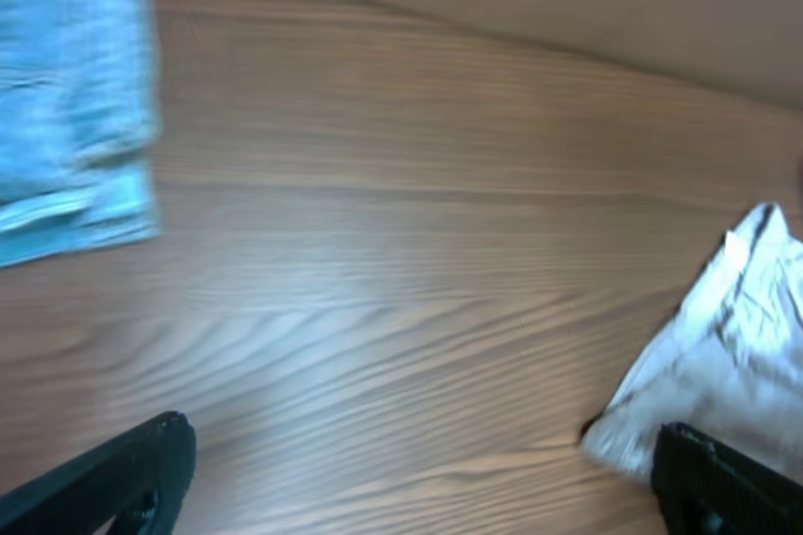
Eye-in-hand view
Input: How far should you strafe to line up with the grey-blue garment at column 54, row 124?
Output: left by 17.4 centimetres
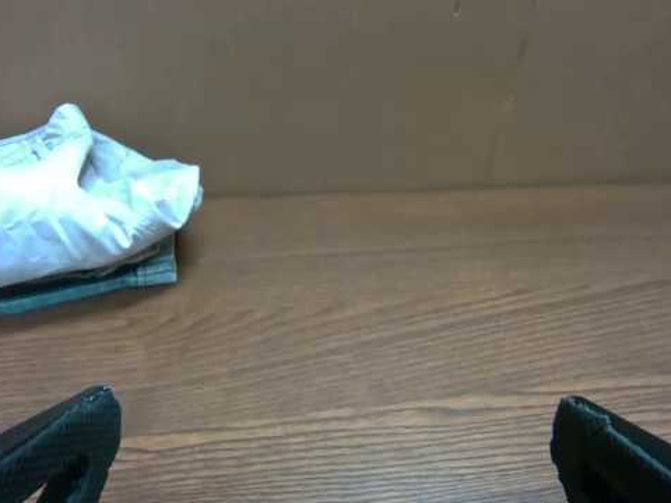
Input: How far should you strafe to line up with the grey-blue garment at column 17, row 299?
Output: left by 27.0 centimetres
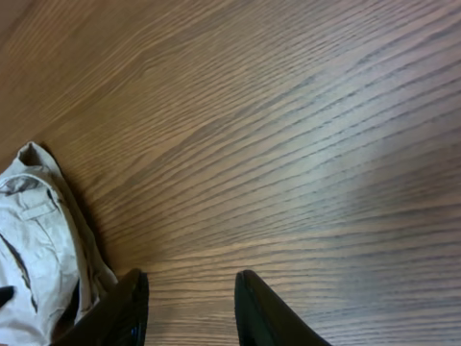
Input: How far should you strafe to line up with the beige cloth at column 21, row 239?
Output: left by 23.1 centimetres
